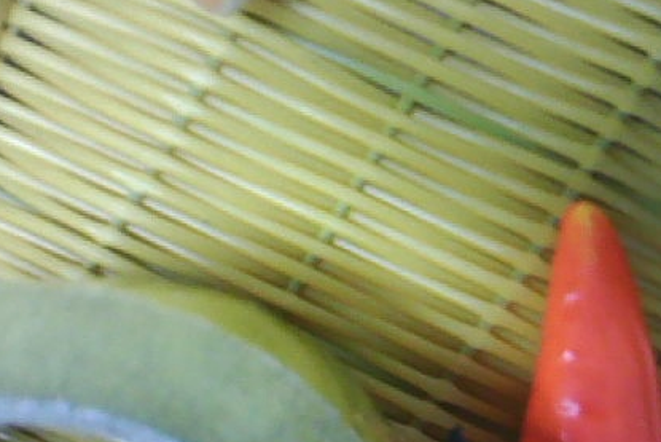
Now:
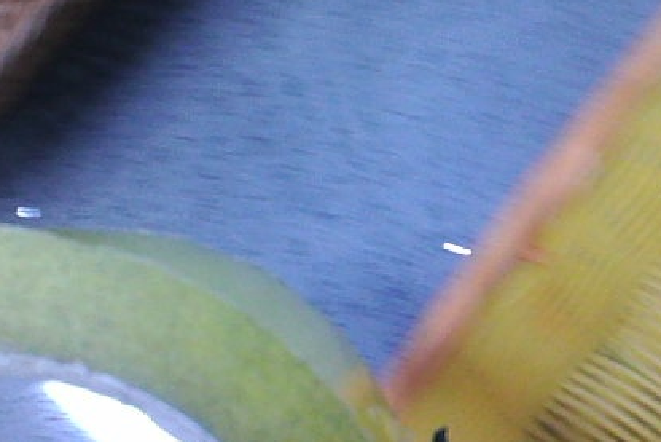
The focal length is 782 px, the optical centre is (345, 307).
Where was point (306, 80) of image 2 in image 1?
out of view
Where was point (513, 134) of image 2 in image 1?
out of view
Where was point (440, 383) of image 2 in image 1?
out of view
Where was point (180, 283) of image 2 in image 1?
moved
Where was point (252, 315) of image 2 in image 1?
moved
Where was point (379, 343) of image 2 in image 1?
out of view
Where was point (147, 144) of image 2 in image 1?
out of view
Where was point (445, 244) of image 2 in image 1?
out of view
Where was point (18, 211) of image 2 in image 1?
out of view
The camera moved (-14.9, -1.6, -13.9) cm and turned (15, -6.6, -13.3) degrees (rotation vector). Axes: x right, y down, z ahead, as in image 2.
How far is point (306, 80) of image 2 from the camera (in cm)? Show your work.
Same point in image 1: out of view, so can't triangulate
Depth by eye: about 33.5 cm
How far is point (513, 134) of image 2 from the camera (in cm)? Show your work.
Same point in image 1: out of view, so can't triangulate
Depth by eye: about 32.1 cm
